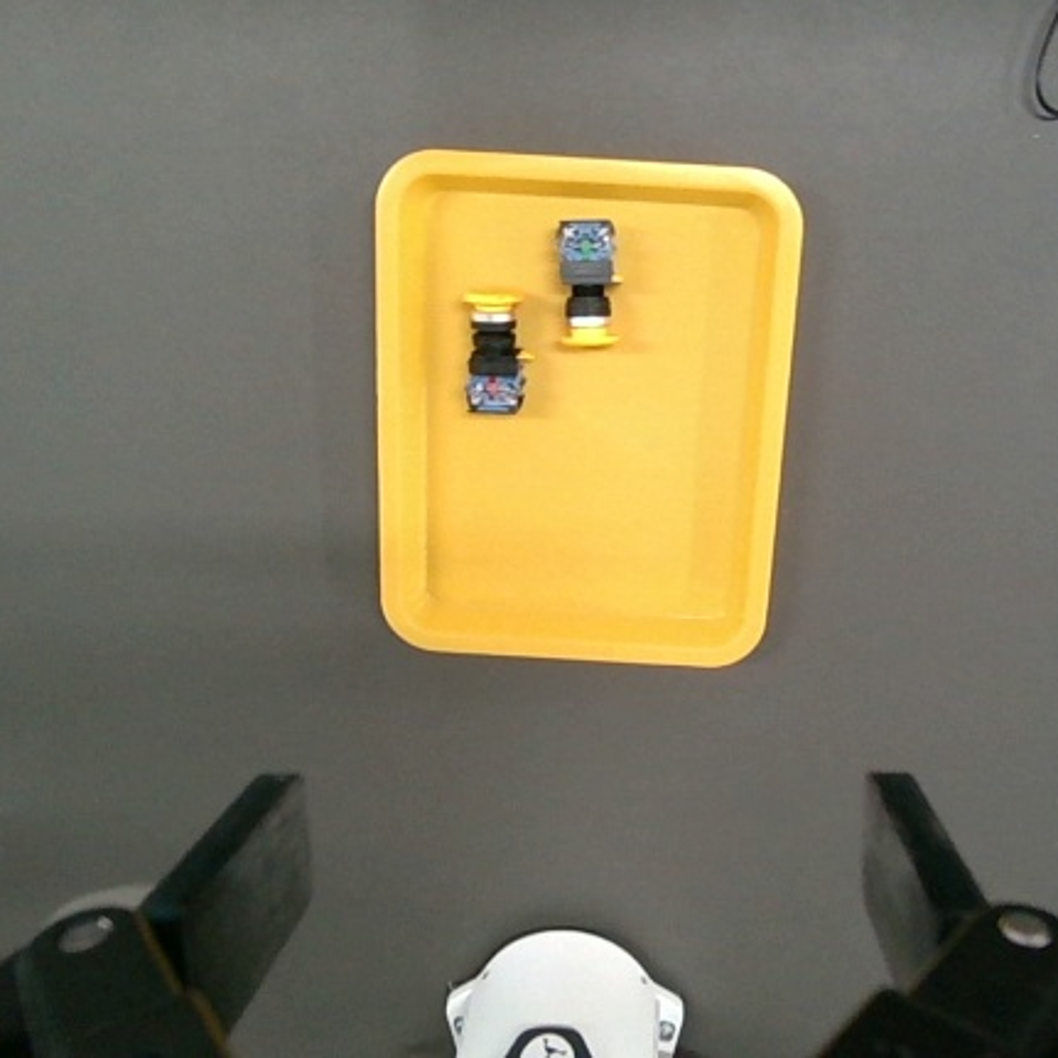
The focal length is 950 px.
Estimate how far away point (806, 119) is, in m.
0.60
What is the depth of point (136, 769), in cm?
72.6
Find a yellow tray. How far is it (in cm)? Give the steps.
Pixel: (592, 524)
Edge pixels: (562, 655), (592, 160)
Apparent span = √((592 − 562)² + (655 − 160)²) = 496 px
Physical span ≈ 33.2 cm
Depth = focal length × physical span ÷ apparent span = 950 × 33.2 ÷ 496 = 63.6 cm
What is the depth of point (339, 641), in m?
0.69
